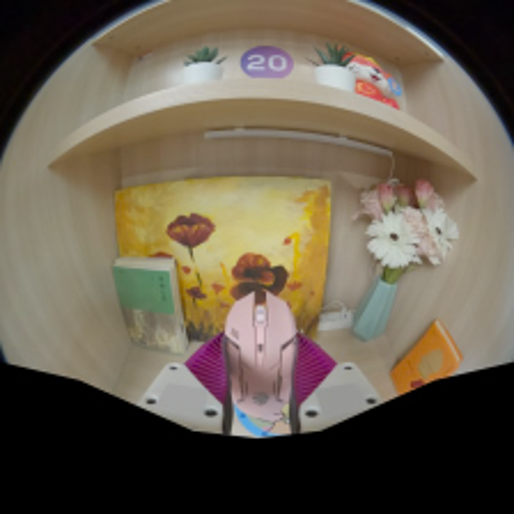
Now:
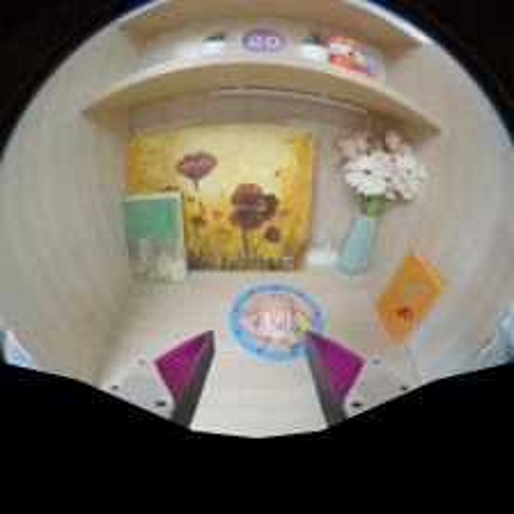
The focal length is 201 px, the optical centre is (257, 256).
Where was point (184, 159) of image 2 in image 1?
[176, 221]
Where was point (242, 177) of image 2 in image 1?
[245, 246]
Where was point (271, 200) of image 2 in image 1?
[280, 272]
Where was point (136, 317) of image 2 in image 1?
[135, 388]
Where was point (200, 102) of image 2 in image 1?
[193, 146]
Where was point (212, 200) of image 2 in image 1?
[210, 272]
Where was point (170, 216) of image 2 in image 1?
[164, 290]
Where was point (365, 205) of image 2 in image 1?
[388, 272]
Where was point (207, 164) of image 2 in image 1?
[203, 228]
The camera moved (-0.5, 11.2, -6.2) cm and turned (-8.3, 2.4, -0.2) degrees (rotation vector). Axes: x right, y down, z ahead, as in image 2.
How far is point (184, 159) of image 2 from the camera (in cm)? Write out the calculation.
Match in image 1: (176, 221)
Lens distortion: too large to triangulate
Depth: about 43.8 cm
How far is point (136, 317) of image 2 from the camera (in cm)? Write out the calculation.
Match in image 1: (135, 388)
Lens distortion: too large to triangulate
Depth: about 42.2 cm
